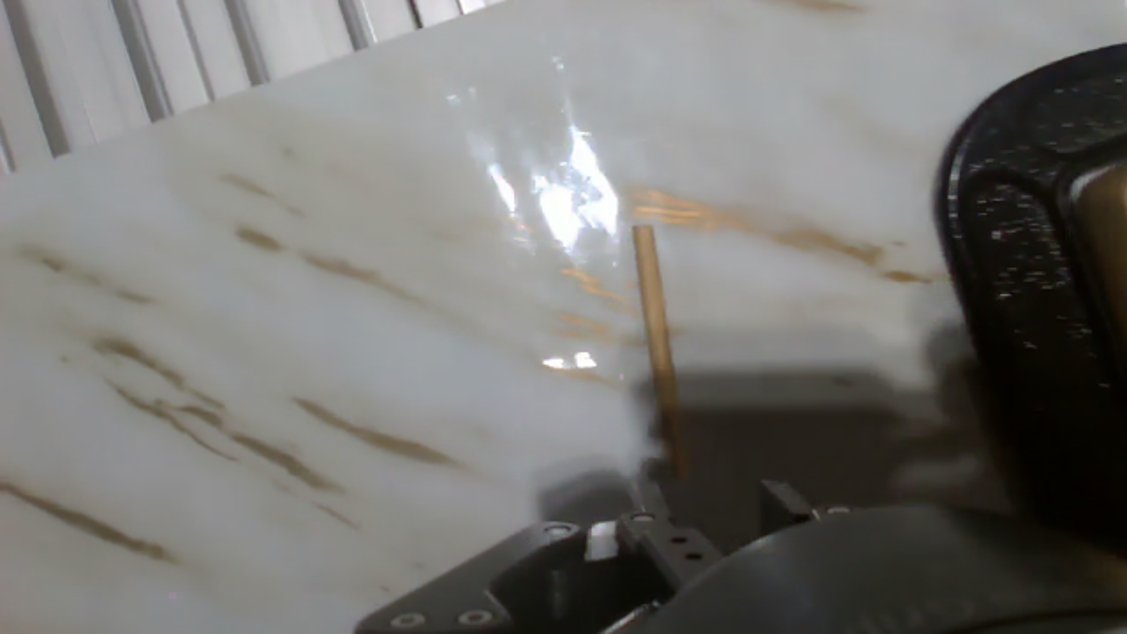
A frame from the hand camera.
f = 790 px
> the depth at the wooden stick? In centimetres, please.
31.8 cm
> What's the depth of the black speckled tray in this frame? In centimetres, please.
30.3 cm
